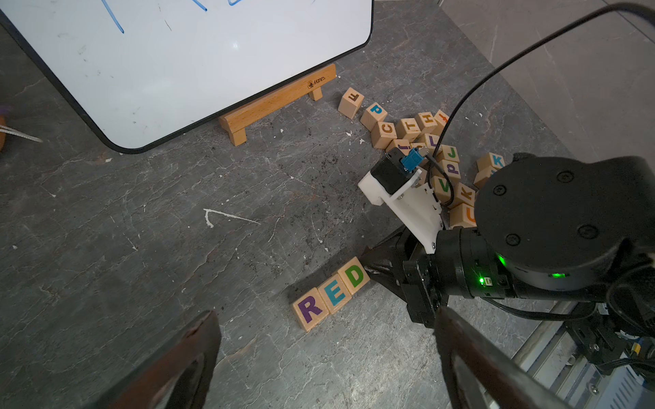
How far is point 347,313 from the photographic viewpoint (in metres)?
0.275

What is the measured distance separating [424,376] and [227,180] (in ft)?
1.082

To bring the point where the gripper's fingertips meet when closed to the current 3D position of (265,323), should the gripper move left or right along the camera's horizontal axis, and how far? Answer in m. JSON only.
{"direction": "left", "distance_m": 0.067}

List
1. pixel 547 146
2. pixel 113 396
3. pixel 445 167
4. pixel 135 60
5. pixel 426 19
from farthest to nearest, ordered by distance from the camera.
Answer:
pixel 426 19 > pixel 547 146 > pixel 445 167 > pixel 135 60 > pixel 113 396

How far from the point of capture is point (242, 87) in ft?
0.943

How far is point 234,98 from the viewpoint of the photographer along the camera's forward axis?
28.6 centimetres

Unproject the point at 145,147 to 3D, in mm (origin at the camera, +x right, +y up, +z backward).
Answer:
(-190, 47, -240)

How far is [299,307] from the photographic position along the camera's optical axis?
0.236 m

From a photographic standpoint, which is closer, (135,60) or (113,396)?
(113,396)

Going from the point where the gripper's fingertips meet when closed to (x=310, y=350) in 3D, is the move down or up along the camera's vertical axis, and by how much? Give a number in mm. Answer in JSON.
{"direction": "down", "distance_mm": 108}

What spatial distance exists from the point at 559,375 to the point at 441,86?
50.6 centimetres

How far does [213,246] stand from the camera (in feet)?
0.877

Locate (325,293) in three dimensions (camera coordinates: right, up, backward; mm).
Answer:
(-1, -99, -249)

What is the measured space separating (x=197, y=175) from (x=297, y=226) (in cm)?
14.3

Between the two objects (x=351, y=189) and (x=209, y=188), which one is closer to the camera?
(x=209, y=188)

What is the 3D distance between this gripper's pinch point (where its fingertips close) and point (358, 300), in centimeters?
20.5

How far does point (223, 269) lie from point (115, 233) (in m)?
0.119

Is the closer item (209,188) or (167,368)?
(167,368)

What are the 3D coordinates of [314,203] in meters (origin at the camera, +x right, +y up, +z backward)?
(-0.017, -0.010, -0.321)

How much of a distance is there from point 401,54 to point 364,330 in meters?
0.535

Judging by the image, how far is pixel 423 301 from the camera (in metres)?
0.206

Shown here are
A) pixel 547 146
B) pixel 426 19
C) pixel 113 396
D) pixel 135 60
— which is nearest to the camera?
pixel 113 396

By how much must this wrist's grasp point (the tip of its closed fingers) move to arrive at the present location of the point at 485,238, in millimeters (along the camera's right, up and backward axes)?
(91, 28, -36)

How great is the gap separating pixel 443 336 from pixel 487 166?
409 mm

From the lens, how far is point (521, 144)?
50.4 cm

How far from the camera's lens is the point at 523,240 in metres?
0.119

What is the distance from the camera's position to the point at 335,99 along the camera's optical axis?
0.413 m
